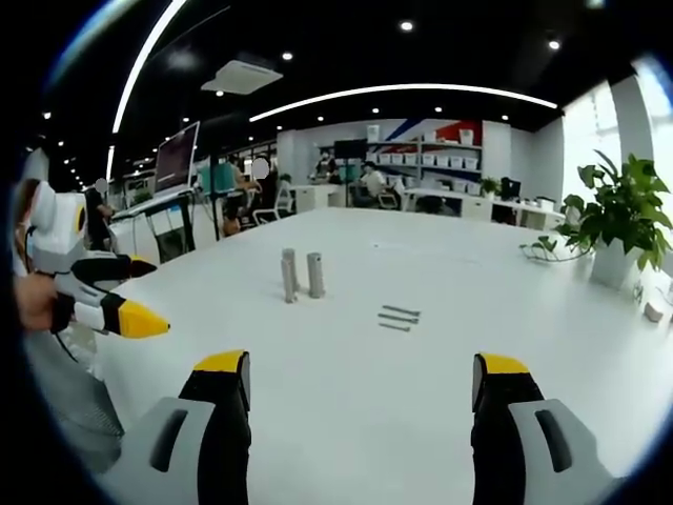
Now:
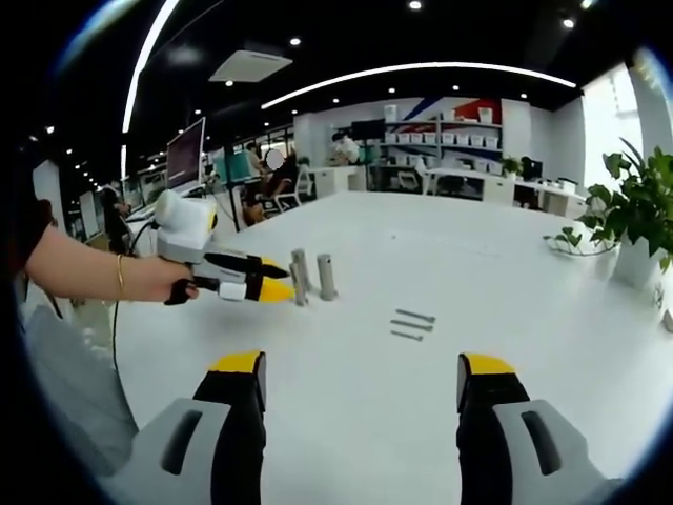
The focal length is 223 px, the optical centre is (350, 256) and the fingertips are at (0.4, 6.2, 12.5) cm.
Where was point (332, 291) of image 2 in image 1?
[321, 290]
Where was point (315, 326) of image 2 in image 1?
[304, 321]
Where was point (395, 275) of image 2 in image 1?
[380, 277]
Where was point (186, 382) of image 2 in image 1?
[173, 380]
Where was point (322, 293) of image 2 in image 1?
[310, 291]
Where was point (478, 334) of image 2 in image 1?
[463, 326]
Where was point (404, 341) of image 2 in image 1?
[392, 333]
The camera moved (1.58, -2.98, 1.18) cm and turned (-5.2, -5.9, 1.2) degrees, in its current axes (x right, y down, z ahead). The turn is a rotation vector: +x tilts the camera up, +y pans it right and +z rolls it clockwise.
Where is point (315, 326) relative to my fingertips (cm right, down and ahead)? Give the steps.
In image 1: (304, 321)
Lens distortion: small
With the camera's turn undone = (304, 321) rotated by (5.2, 5.9, -1.2) degrees = (329, 299)
Disparity in y = 299 - 326 = -27 px
Pixels from centre = 299 - 256 = 43 px
Depth = (focal length * move down - pixels from centre * move ahead) / disparity = (223 * (-2.98) - 43 * 1.18) / (-27) = (-664.54 - 50.74) / (-27) = -715.28 / (-27) = 26.5 cm
Right of the camera: about -4.3 cm
Down from the camera: about 8.6 cm
Offset = (right, down, depth) - fingertips = (-4.3, 8.6, 26.5) - (0.4, 6.2, 12.5) = (-4.7, 2.4, 14.0) cm
Between the fingers? no
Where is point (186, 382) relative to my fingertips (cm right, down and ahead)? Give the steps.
In image 1: (173, 380)
Lens distortion: too large to triangulate
Depth: about 16.9 cm
Right of the camera: about -18.4 cm
Down from the camera: about 14.1 cm
Offset = (right, down, depth) - fingertips = (-18.4, 14.1, 16.9) - (0.4, 6.2, 12.5) = (-18.8, 7.9, 4.4) cm
Between the fingers? no
